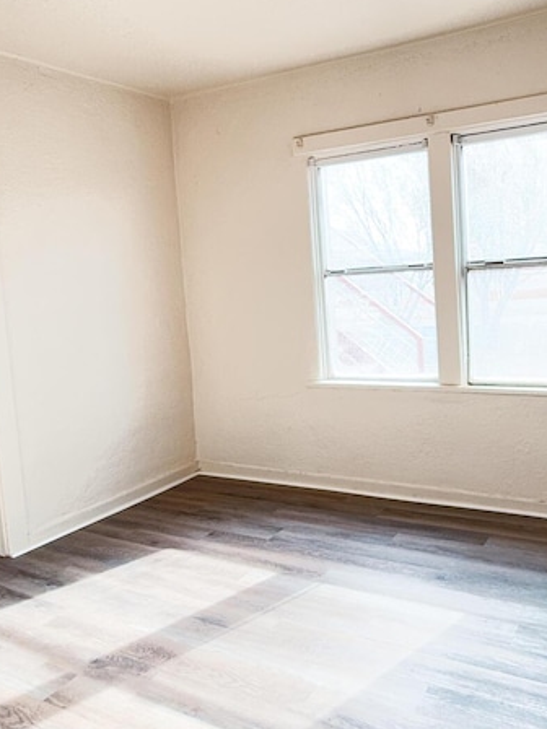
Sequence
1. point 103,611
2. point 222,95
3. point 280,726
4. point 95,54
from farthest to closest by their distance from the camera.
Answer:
point 222,95 → point 95,54 → point 103,611 → point 280,726

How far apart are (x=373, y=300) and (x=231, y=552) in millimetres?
1732

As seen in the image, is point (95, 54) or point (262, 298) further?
point (262, 298)

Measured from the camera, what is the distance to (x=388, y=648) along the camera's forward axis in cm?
250

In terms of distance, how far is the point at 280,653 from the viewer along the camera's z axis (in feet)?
8.35

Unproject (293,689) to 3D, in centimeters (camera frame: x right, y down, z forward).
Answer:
(8, 114, 233)

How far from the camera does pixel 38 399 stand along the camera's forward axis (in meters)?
3.89

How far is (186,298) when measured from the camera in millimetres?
4827

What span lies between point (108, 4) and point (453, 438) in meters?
2.92

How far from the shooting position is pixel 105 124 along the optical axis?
4.16m

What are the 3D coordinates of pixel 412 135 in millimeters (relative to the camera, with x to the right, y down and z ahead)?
(823, -1348, 3619)

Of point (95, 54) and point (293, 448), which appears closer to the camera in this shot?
point (95, 54)

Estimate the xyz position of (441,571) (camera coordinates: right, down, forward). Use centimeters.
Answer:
(81, 99, 304)

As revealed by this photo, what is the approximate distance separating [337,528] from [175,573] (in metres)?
0.93

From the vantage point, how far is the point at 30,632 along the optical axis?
2931 millimetres

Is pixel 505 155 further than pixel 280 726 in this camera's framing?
Yes

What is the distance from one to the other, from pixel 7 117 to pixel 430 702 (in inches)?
138

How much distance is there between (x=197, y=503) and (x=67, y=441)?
3.01 feet

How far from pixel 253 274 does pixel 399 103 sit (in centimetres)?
150

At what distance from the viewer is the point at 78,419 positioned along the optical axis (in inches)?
162

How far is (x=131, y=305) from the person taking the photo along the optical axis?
441 cm

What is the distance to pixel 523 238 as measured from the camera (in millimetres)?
3403

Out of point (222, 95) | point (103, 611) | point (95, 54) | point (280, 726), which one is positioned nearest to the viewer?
point (280, 726)
